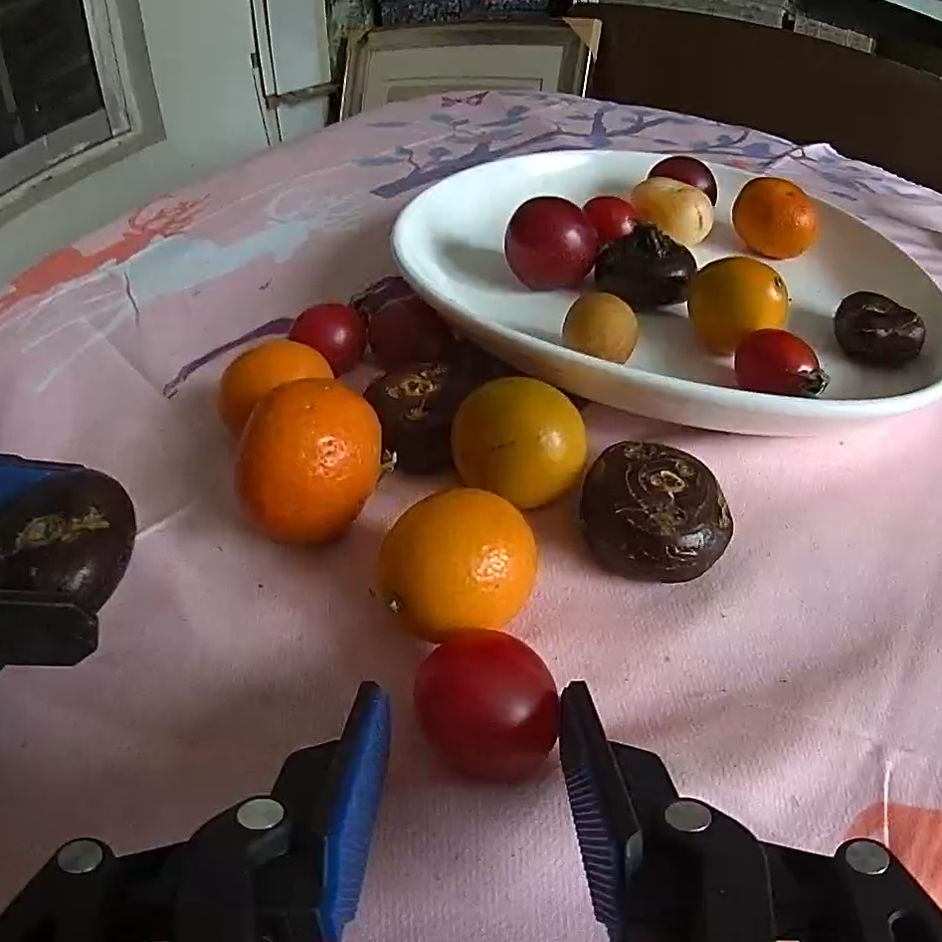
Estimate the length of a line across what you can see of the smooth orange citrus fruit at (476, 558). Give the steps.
Real size ≈ 3.7 cm
Edge pixels: (378, 577), (539, 547)
Size in the image = sqrt((539 - 378)^2 + (577 - 547)^2) = 164 px
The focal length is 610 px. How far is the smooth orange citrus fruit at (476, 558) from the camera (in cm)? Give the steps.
Distance from the camera = focal length * real size / size in the image = 610 * 3.7 / 164 = 13.8 cm
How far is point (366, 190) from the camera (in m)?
0.370
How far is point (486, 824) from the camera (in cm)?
11.8
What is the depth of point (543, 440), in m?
0.156
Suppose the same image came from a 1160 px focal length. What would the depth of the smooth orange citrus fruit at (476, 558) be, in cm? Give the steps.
Distance from the camera = focal length * real size / size in the image = 1160 * 3.7 / 164 = 26.2 cm
